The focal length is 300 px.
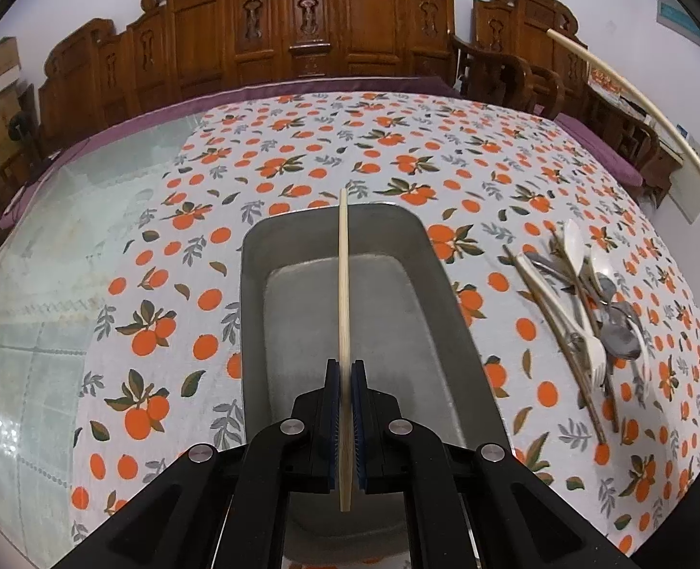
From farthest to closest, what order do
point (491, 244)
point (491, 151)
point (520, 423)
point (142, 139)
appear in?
point (142, 139)
point (491, 151)
point (491, 244)
point (520, 423)

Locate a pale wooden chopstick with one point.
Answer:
(343, 275)

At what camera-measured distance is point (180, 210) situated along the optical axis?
0.29 metres

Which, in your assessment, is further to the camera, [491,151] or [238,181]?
[491,151]

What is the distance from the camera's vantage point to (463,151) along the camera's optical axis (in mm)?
373

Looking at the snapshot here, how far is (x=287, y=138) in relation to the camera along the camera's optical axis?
382mm

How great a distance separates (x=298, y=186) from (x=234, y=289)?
14.2 cm

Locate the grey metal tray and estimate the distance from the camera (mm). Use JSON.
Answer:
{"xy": [447, 304], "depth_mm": 173}

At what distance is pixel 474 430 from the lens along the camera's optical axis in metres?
0.15

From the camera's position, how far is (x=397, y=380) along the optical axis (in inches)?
7.29

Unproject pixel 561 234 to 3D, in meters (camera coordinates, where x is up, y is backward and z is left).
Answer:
(0.061, -0.280, -0.249)

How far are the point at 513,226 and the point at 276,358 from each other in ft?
0.88

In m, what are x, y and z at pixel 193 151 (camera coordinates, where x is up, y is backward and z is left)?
(0.206, -0.376, 0.239)

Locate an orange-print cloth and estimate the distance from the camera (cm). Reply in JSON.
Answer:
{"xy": [346, 136], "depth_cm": 38.3}

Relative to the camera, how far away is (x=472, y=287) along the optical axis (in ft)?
0.76

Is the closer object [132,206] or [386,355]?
[386,355]

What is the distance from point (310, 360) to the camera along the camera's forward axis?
0.629ft

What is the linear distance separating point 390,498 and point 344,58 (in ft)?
4.19

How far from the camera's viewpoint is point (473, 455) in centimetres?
6.7

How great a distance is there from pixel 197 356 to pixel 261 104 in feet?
1.66
